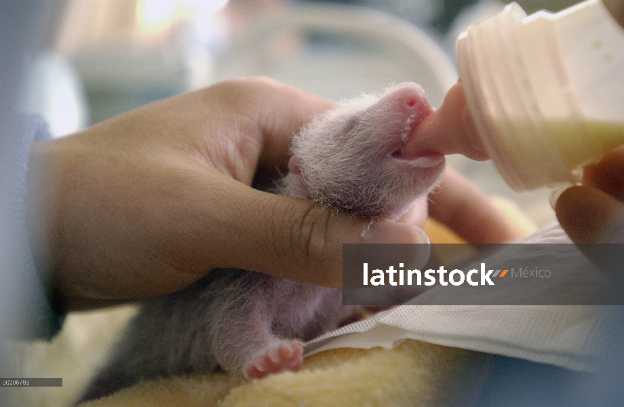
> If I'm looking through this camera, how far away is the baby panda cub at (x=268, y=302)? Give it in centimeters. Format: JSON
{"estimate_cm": 25.9}
